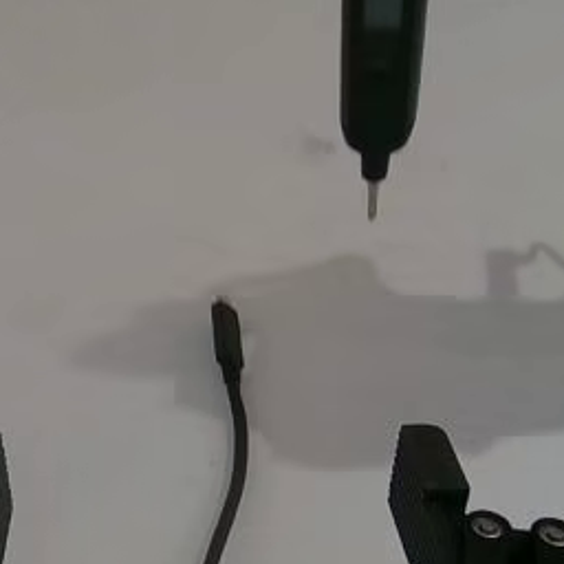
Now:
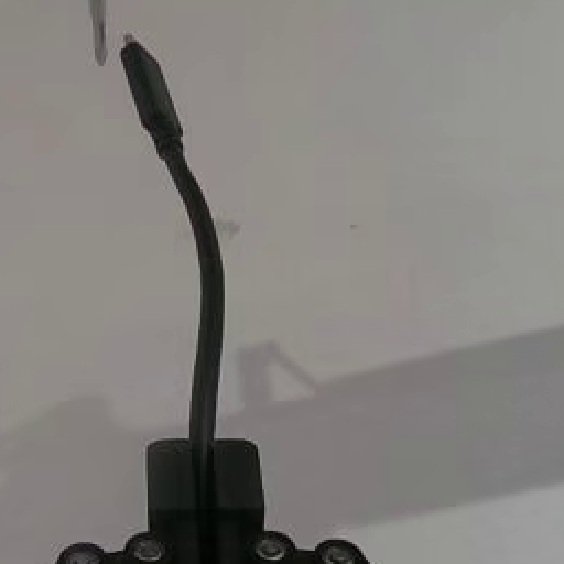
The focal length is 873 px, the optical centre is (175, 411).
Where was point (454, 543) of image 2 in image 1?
[472, 450]
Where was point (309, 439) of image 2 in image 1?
[361, 339]
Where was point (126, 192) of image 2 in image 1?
[244, 98]
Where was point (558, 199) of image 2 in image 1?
out of view
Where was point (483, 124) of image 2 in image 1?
out of view
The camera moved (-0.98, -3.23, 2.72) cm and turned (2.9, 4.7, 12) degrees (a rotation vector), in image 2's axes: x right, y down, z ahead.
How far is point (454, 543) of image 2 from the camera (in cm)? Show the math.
Match in image 1: (472, 450)
Lens distortion: small
Without the rotation = (472, 450) rotated by (-2.9, -4.7, -12) degrees = (401, 439)
Disparity in y = 439 - 543 = -104 px
Pixels from centre = 439 - 411 = 28 px
Depth = (focal length · move down - pixels from centre · move ahead) / disparity = (873 · (-3.23) - 28 · 2.72) / (-104) = (-2819.79 - 76.16) / (-104) = -2895.95 / (-104) = 27.8 cm
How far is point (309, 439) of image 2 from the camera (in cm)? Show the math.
Match in image 1: (361, 339)
Lens distortion: small
Without the rotation = (361, 339) rotated by (-2.9, -4.7, -12) degrees = (273, 355)
Disparity in y = 355 - 439 = -84 px
Pixels from centre = 355 - 411 = -56 px
Depth = (focal length · move down - pixels from centre · move ahead) / disparity = (873 · (-3.23) - (-56) · 2.72) / (-84) = (-2819.79 - (-152.32)) / (-84) = -2667.47 / (-84) = 31.8 cm
